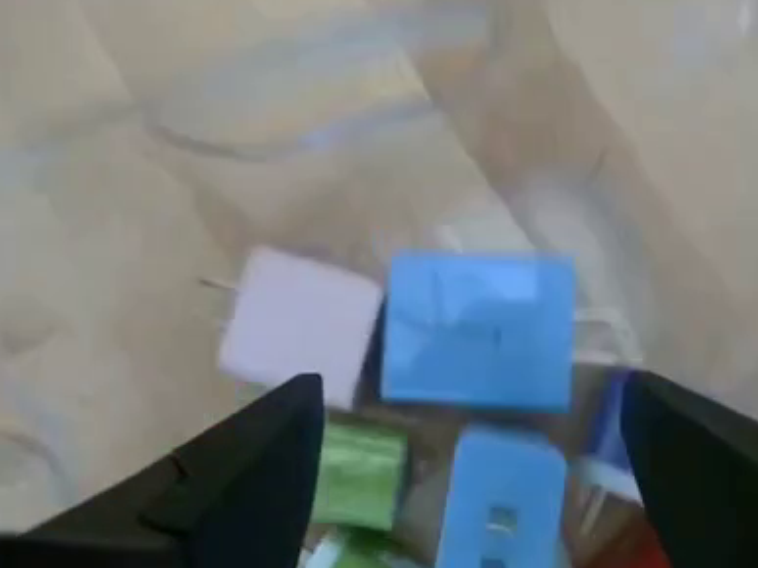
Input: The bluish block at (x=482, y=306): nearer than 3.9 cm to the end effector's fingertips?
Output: no
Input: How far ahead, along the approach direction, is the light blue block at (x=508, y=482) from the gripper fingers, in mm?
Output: 25 mm
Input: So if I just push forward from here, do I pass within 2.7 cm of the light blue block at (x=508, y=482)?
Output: no
